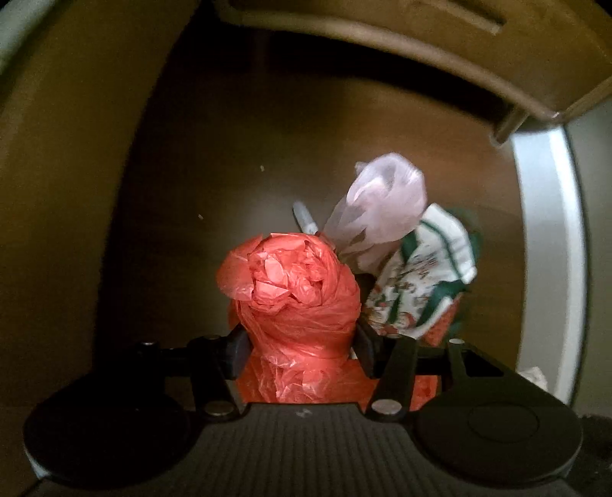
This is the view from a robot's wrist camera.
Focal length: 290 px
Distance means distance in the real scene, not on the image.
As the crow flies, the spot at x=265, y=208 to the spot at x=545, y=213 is 454 millimeters.
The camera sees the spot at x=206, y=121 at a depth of 350 millimeters.
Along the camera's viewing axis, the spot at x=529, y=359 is 338 millimeters out.
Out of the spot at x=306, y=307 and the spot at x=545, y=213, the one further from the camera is the spot at x=545, y=213.
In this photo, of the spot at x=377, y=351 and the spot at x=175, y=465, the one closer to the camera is the spot at x=175, y=465.
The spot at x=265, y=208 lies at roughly 344 millimeters from the camera.
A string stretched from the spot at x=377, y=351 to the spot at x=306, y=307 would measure 41 millimeters.
